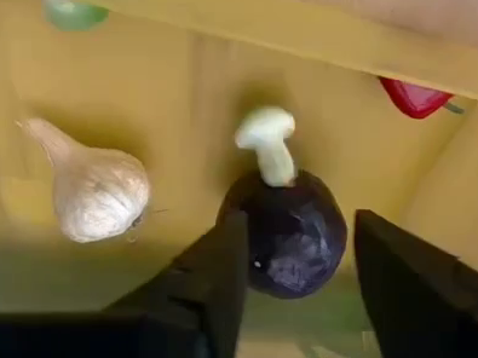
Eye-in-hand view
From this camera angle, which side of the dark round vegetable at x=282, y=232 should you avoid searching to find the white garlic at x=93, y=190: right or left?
right

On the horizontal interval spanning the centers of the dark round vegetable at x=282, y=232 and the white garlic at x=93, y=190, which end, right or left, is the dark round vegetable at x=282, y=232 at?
right

